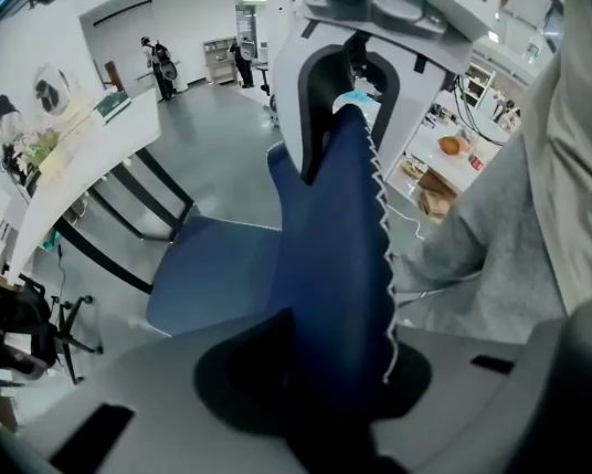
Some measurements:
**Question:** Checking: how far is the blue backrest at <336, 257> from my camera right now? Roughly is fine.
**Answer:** approximately 8 centimetres

